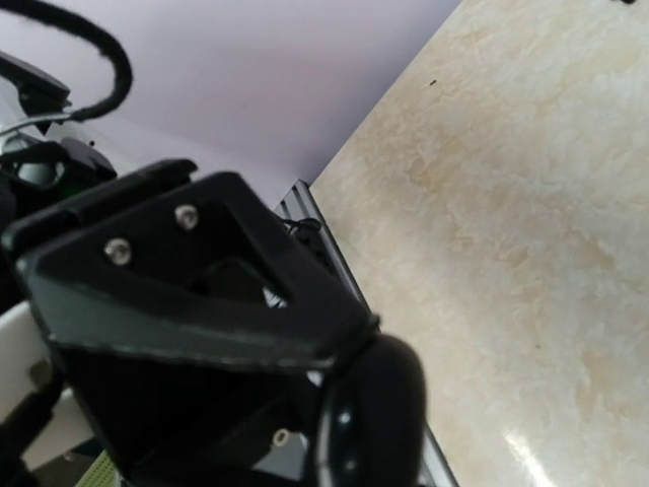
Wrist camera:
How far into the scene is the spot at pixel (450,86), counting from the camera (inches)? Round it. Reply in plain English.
The spot at pixel (450,86) is at a depth of 23 inches.
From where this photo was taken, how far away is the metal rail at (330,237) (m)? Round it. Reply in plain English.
In camera coordinates, the metal rail at (330,237) has a depth of 0.64 meters.
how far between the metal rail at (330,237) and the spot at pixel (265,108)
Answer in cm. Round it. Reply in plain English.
As the crow flies, the metal rail at (330,237) to the spot at pixel (265,108) is 23 centimeters.
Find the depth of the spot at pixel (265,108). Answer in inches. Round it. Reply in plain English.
The camera is separated from the spot at pixel (265,108) by 29 inches.
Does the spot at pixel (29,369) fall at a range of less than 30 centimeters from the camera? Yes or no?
Yes
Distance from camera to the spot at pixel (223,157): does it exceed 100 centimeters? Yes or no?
No
